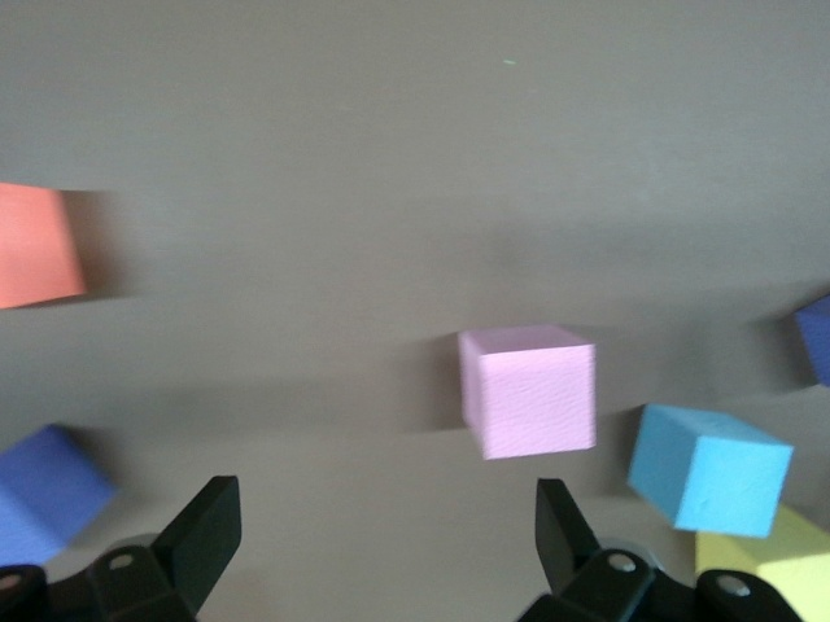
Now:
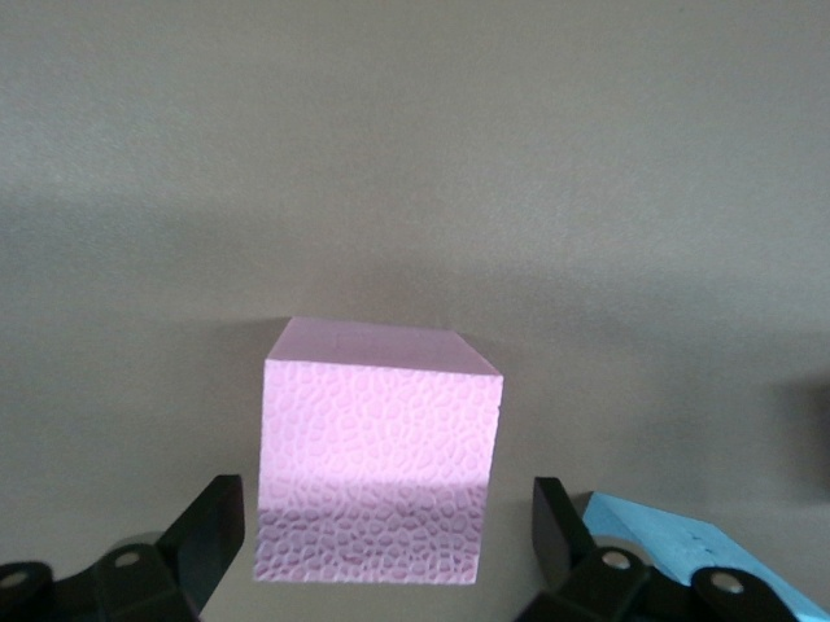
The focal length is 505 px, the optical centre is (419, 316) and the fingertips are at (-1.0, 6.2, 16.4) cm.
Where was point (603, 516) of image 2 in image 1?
[655, 417]
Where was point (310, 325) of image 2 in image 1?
[478, 334]
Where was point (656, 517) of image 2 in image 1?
[689, 412]
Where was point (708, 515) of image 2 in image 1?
[721, 407]
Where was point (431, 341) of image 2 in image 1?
[543, 332]
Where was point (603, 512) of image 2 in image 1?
[655, 415]
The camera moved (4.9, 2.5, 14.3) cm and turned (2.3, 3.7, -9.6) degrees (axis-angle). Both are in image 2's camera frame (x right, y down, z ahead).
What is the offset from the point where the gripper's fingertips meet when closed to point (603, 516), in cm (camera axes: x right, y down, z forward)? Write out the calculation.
In image 1: (655, 417)
Lens distortion: small
Corrected for the turn = (655, 417) rotated by (-2.3, -3.7, 9.6) degrees = (597, 470)
Disparity in y = 470 − 516 = -46 px
Pixels from centre = 470 − 316 = 154 px
Depth = (focal length × move down − pixels from centre × move ahead) ÷ disparity = (505 × 2.5 − 154 × 14.3) ÷ (-46) = (1262.5 − 2202.2) ÷ (-46) = -939.7 ÷ (-46) = 20.4 cm
Right of the camera = (x − centre x) × depth ÷ focal length = (603 − 419) × 20.4 ÷ 505 = 7.4 cm
Down from the camera = (y − centre y) × depth ÷ focal length = (516 − 316) × 20.4 ÷ 505 = 8.1 cm
From the fingertips = (right, down, depth) − fingertips = (7.4, 8.1, 20.4) − (-1.0, 6.2, 16.4) = (8.4, 1.9, 4.0) cm
If I closed now, would that point be between the fingertips? no
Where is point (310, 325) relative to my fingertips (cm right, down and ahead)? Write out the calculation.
In image 1: (478, 334)
Lens distortion: small
Corrected for the turn = (478, 334) rotated by (-2.3, -3.7, 9.6) degrees = (440, 361)
Disparity in x = 440 − 310 = 130 px
Pixels from centre = 440 − 419 = 21 px
Depth = (focal length × move right − pixels from centre × move ahead) ÷ disparity = (505 × 4.9 − 21 × 14.3) ÷ 130 = (2474.5 − 300.3) ÷ 130 = 2174.2 ÷ 130 = 16.7 cm
Right of the camera = (x − centre x) × depth ÷ focal length = (310 − 419) × 16.7 ÷ 505 = -3.6 cm
Down from the camera = (y − centre y) × depth ÷ focal length = (325 − 316) × 16.7 ÷ 505 = 0.3 cm
From the fingertips = (right, down, depth) − fingertips = (-3.6, 0.3, 16.7) − (-1.0, 6.2, 16.4) = (-2.6, -5.9, 0.3) cm
If I closed now, would that point be between the fingertips? no
